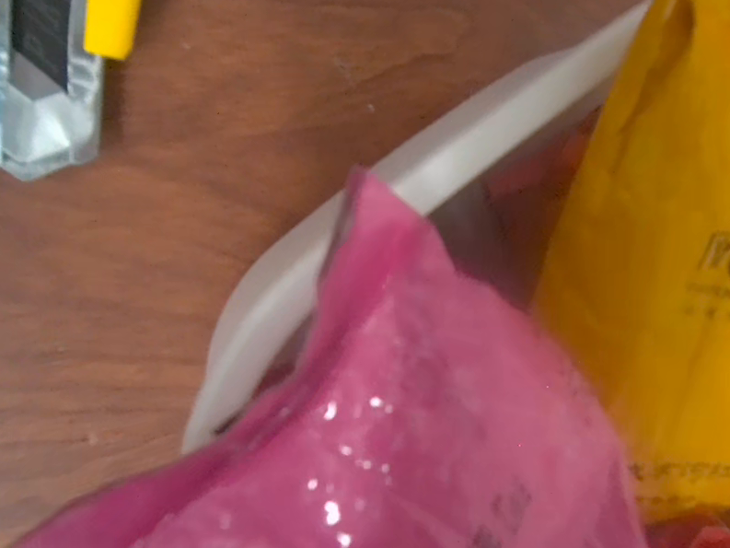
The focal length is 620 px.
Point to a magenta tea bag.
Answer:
(384,546)

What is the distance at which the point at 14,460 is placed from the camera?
0.152 metres

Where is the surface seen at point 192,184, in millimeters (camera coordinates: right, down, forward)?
(-36, -17, 151)

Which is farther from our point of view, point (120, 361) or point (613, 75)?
point (120, 361)

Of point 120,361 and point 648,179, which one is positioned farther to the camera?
point 120,361

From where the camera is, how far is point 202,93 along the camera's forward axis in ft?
0.483

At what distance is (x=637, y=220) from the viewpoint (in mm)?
97

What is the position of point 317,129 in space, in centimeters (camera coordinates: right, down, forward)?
(-0.9, -3.0, 15.5)

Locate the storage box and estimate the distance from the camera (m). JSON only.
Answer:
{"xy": [490, 132], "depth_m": 0.102}

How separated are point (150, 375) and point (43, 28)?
0.068 meters

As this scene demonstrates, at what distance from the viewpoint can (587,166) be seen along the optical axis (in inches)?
4.04

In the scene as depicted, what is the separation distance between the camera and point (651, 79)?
93mm

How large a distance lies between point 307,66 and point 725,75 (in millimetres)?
93

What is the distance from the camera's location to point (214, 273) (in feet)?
0.510

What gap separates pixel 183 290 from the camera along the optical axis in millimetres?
154

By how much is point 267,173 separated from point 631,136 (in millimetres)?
86

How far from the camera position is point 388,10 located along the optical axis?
0.507 ft

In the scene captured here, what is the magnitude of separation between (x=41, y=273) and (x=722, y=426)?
141 mm
